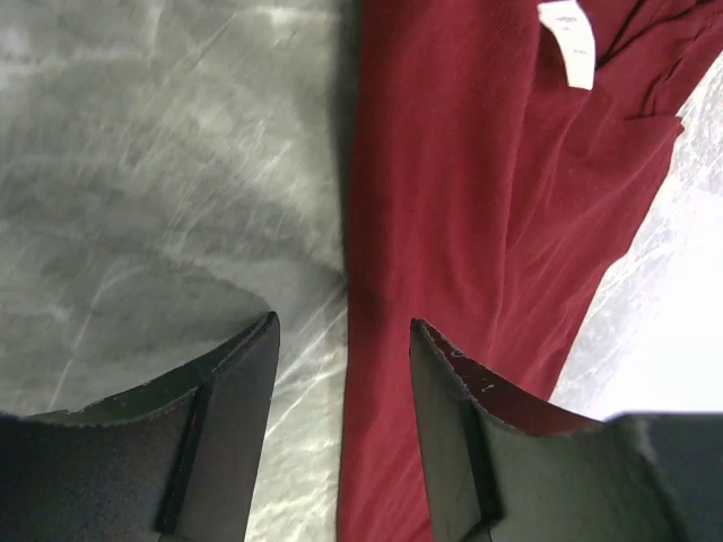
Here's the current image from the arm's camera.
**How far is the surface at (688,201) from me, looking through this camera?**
0.459 metres, roughly.

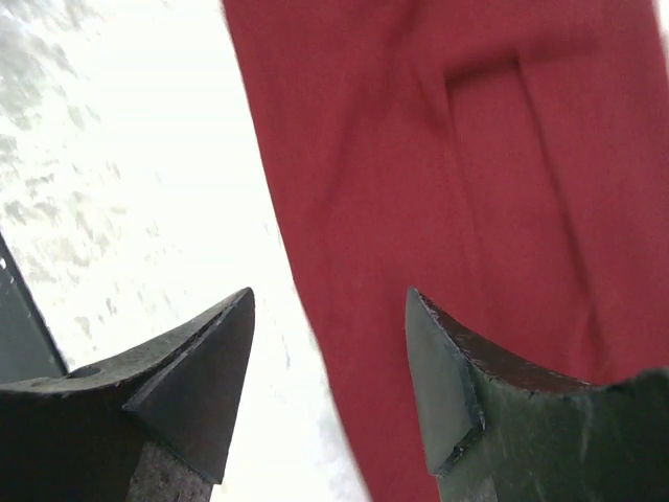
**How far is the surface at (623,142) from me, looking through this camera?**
0.246 metres, roughly.

